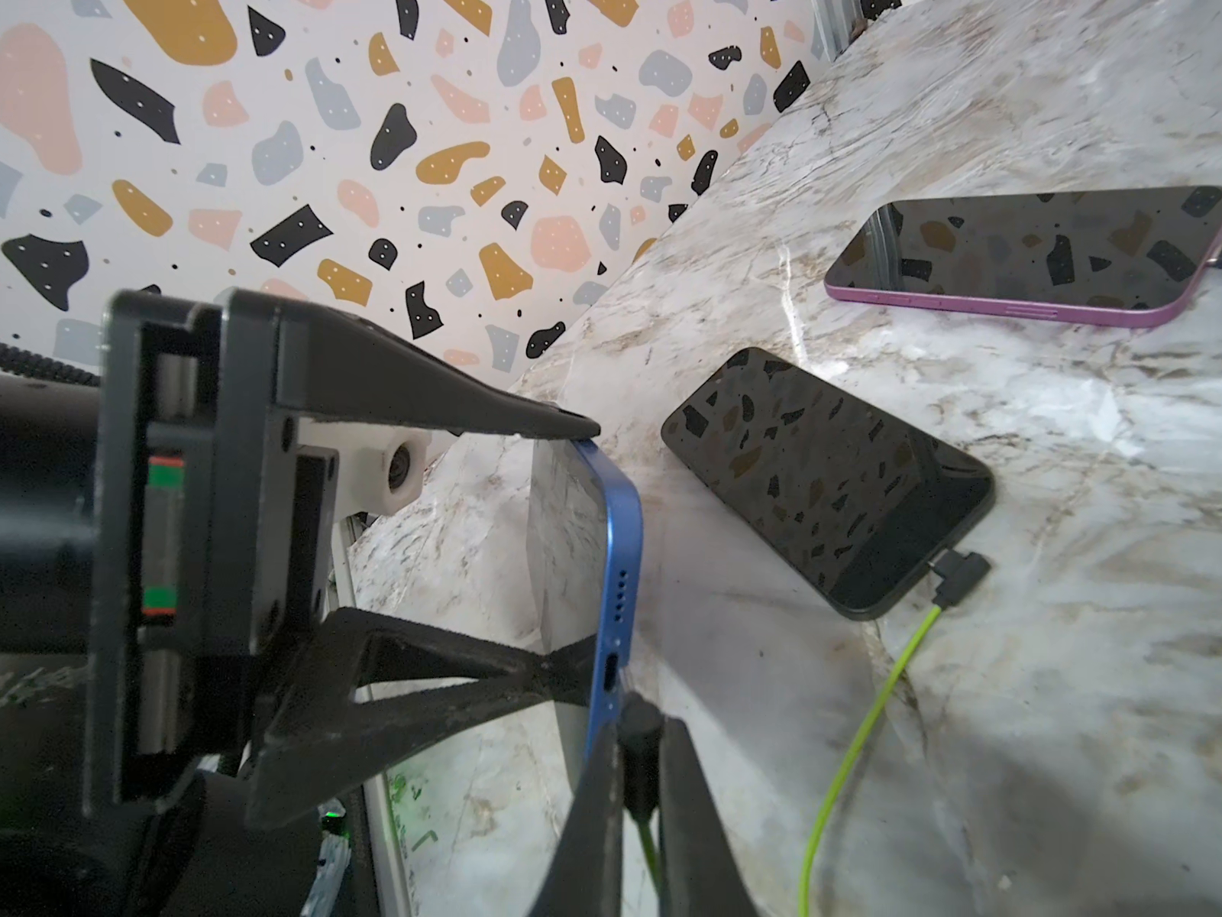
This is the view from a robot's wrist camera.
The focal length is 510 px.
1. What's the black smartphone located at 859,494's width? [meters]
roughly 0.070 m
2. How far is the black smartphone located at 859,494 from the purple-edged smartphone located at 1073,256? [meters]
roughly 0.132 m
